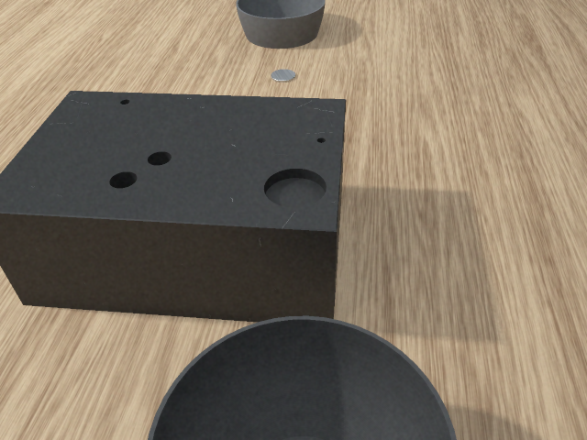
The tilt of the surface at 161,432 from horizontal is 87°.
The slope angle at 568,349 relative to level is 0°.
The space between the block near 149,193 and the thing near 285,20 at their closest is 19.7 centimeters.
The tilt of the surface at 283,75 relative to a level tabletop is 1°.
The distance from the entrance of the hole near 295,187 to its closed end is 0.6 centimeters.
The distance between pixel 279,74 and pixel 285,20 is 5.6 centimeters.
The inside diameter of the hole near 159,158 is 1.1 centimeters.
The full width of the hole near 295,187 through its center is 2.8 centimeters.
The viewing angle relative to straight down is 48°.
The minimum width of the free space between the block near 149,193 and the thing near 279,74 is 13.9 centimeters.
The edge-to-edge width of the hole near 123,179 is 1.3 centimeters.
